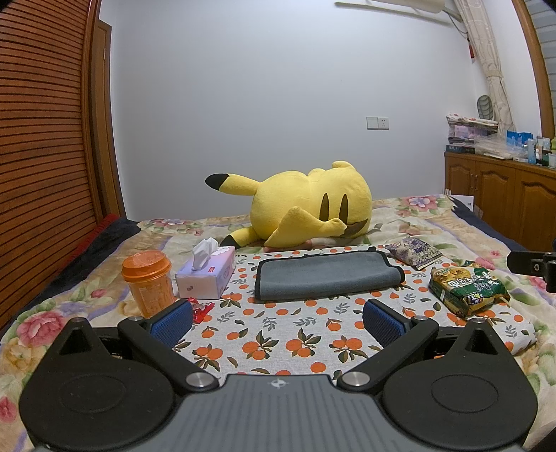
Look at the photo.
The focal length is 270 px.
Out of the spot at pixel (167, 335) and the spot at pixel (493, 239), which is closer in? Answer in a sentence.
The spot at pixel (167, 335) is nearer the lens.
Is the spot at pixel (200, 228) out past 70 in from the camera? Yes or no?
no
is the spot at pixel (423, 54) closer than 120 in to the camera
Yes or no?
yes
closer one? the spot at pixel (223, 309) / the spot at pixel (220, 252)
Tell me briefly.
Closer: the spot at pixel (223, 309)
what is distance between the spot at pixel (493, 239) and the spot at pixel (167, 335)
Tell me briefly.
Close to 38.2 in.
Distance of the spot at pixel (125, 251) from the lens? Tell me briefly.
Close to 29.4 in.
